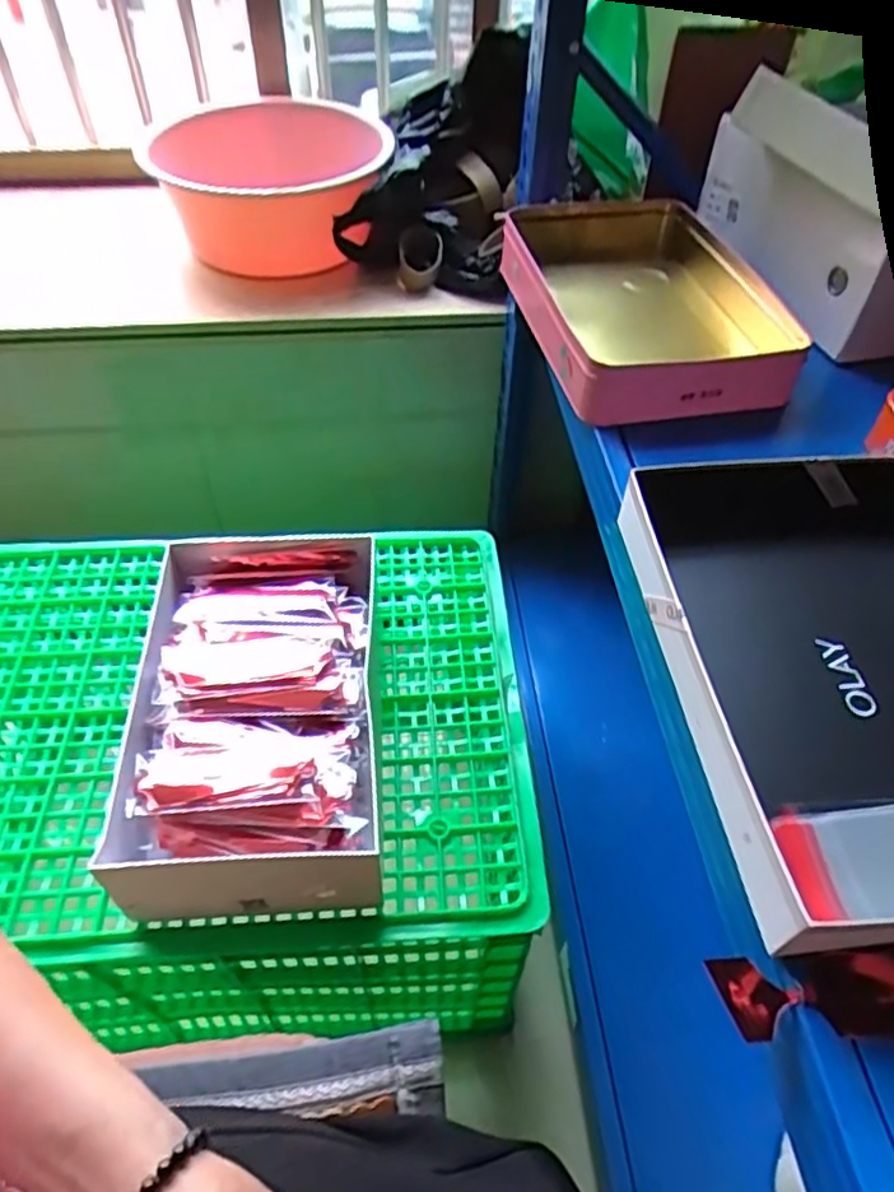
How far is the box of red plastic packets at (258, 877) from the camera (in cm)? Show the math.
Opposite edges: (234, 539), (234, 917)
Real span ≈ 33.6 cm
Span in pixels = 917 - 539 = 378 px
Focal length ≈ 750 px
Depth = focal length * real span / span in pixels = 750 * 33.6 / 378 = 66.7 cm
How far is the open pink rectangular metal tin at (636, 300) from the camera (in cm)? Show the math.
Opposite edges: (523, 318), (796, 318)
Real span ≈ 26.4 cm
Span in pixels = 796 - 523 = 273 px
Depth = focal length * real span / span in pixels = 750 * 26.4 / 273 = 72.5 cm
